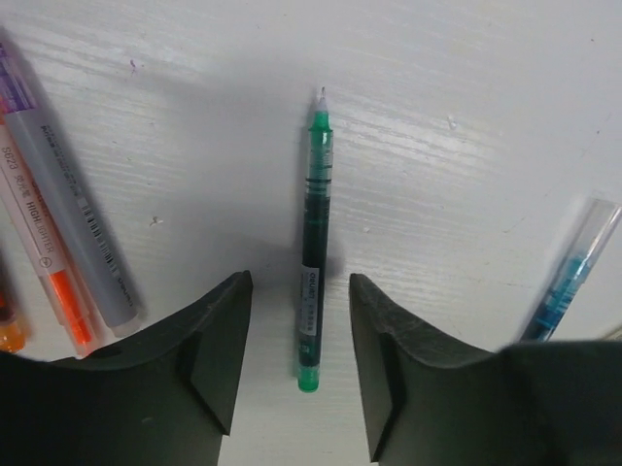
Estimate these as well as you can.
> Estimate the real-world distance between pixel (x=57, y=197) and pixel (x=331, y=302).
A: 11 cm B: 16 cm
A: 11 cm
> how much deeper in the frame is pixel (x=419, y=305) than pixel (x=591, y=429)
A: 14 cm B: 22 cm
A: 14 cm
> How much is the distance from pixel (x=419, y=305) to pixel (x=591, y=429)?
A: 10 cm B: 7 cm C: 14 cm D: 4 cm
C: 14 cm
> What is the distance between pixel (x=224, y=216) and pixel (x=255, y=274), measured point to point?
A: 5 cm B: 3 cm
B: 3 cm
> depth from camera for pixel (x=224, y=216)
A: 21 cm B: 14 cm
B: 14 cm
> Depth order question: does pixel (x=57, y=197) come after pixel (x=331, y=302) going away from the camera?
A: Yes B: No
B: No
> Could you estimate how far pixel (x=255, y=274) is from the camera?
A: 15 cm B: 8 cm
A: 15 cm
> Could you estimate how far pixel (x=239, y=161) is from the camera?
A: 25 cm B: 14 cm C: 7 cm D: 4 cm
B: 14 cm
